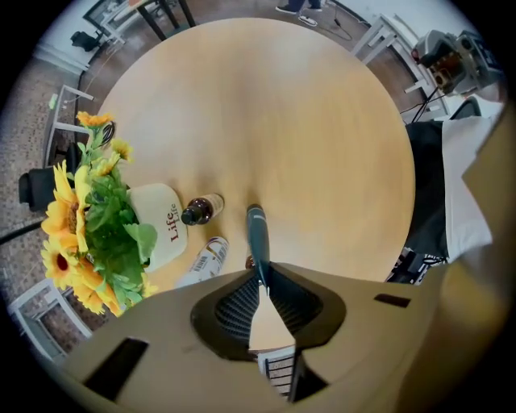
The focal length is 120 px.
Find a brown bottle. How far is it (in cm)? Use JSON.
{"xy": [205, 206], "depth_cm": 13.3}
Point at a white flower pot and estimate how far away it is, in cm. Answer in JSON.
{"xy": [156, 206], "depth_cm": 13.9}
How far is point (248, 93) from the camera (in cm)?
16.3
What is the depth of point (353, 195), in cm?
19.7
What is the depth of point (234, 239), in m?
0.201
